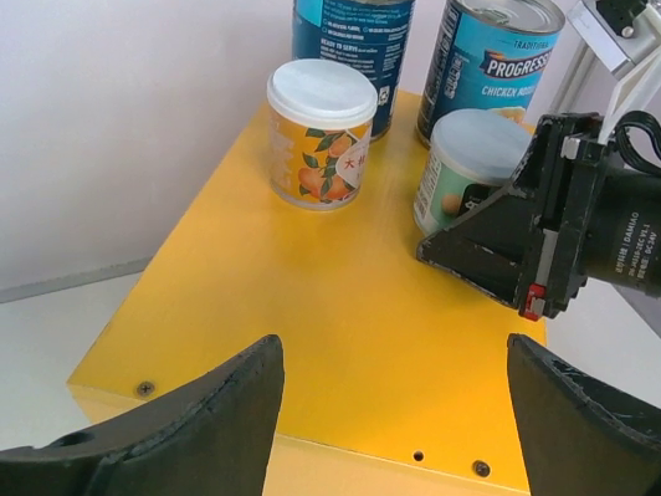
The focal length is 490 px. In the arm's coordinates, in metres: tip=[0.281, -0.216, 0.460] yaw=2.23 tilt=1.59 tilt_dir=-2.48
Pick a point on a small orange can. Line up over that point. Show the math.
Small orange can: pixel (324, 101)
Where the gripper would land: (354, 469)
Offset right in the picture ≈ -0.038 m
Offset up in the picture ≈ 0.183 m
Picture right, in the arm's axes = (cos(yaw), sin(yaw)) = (cos(2.23), sin(2.23)) = (-0.612, 0.790)
Picture up, in the arm's axes = (-sin(yaw), cos(yaw)) = (-0.790, -0.612)
Move = offset right × picture right + offset up × picture up = -0.038 × (-0.612, 0.790) + 0.183 × (-0.790, -0.612) = (-0.121, -0.142) m
Target = tip + move = (0.281, -0.216) + (-0.121, -0.142) = (0.160, -0.358) m
Distance to move = √((-0.121)² + (-0.142)²) = 0.187 m
Lined up before the move (within 0.02 m)? 0.187 ≥ 0.02, so no
